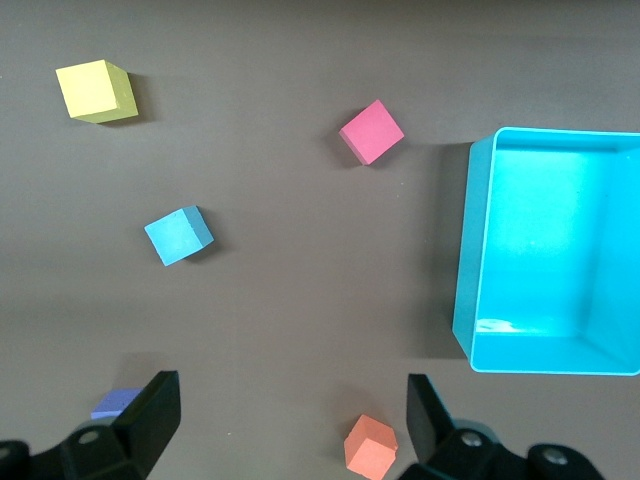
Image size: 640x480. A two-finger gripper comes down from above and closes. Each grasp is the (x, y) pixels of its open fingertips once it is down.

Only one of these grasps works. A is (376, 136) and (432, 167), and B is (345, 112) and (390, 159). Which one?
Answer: B

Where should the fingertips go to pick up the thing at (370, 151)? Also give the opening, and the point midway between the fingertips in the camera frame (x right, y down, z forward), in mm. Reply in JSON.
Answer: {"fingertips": [[346, 153], [393, 115]], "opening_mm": 81, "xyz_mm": [65, -146, 527]}

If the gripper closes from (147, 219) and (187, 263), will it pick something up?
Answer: Yes

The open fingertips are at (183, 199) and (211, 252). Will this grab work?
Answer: Yes

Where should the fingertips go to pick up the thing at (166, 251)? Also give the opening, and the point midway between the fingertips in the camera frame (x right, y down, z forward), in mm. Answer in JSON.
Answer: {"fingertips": [[159, 211], [203, 257]], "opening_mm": 90, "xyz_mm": [-201, -10, 552]}

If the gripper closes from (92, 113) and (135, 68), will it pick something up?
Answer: No

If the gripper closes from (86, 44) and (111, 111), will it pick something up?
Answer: No

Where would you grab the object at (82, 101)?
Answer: [[92, 126], [110, 60]]

